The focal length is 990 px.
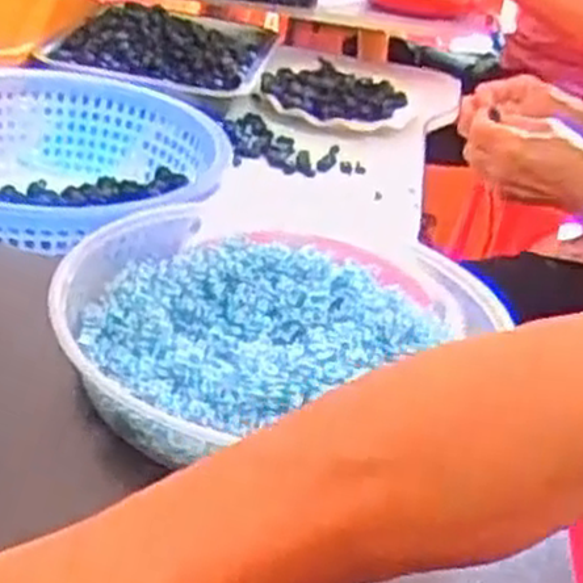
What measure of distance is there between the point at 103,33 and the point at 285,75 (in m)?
0.218

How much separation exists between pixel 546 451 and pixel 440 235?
210.4cm

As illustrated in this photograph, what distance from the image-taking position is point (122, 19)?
1.155 m

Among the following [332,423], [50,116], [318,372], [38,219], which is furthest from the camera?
[50,116]

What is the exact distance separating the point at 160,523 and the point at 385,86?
97.4cm

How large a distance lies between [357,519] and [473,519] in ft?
0.125

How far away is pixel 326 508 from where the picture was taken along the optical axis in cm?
27.6

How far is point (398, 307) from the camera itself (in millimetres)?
535

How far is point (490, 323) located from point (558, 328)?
0.573 feet

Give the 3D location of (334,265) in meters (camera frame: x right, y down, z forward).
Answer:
(0.023, -0.015, 0.557)

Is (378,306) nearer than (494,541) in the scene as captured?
No

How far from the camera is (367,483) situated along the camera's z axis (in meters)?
0.281

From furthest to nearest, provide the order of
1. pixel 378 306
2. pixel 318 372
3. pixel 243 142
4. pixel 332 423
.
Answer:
pixel 243 142 → pixel 378 306 → pixel 318 372 → pixel 332 423

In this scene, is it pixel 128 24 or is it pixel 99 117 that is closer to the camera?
pixel 99 117

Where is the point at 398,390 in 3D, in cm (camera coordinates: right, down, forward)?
(3.3, 3.1, 31.3)

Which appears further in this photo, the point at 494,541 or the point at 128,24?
the point at 128,24

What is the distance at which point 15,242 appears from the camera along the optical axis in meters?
0.638

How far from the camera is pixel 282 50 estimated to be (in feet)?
3.966

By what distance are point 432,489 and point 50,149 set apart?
661 mm

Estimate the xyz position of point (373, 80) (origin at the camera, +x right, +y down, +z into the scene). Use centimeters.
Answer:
(9.7, -25.2, 118.8)

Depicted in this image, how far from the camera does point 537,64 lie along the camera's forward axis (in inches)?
59.81

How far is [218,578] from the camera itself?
26.1cm

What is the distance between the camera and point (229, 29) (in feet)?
4.233
